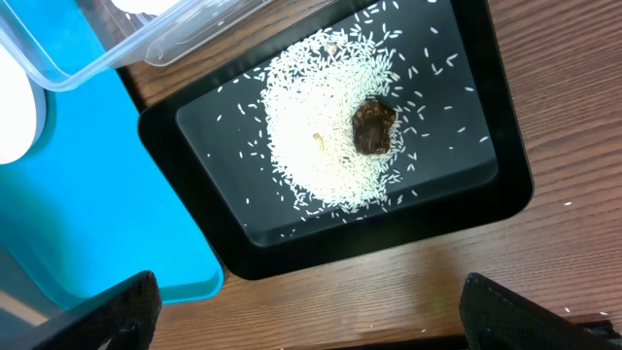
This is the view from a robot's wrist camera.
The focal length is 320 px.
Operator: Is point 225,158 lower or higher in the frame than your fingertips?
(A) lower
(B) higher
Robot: (B) higher
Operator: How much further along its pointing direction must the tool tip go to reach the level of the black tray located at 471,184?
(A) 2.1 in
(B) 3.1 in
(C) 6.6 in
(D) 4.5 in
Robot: (C) 6.6 in
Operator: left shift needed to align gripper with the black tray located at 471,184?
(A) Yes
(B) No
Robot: (B) No
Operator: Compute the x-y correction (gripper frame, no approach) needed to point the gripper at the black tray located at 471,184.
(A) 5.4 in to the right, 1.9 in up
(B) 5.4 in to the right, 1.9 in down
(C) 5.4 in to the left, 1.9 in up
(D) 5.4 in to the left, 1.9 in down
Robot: (B) 5.4 in to the right, 1.9 in down
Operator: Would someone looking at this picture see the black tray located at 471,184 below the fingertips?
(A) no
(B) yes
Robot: (A) no
